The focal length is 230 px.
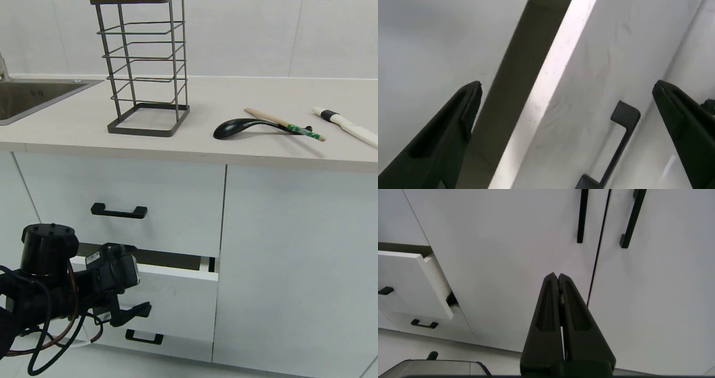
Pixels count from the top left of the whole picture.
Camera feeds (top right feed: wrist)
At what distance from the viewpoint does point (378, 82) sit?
11.6cm

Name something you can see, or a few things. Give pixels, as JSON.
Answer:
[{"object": "drawer handle", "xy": [616, 157]}]

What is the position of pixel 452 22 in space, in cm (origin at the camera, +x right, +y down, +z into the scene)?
(-5.2, -4.0, 12.9)

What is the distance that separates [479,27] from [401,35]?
0.043 meters

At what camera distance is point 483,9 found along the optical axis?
0.457 feet

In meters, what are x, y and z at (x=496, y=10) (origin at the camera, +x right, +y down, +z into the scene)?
(-0.031, -0.053, 0.147)

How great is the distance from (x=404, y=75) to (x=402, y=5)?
0.114ft

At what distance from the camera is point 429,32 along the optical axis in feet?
0.404

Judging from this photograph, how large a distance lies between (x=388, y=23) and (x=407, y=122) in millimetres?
53

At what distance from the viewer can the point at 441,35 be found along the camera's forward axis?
0.128 meters

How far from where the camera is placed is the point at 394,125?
126mm

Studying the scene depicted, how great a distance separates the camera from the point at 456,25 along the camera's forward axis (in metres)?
0.131

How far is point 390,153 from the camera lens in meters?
0.130

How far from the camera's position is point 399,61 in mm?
119
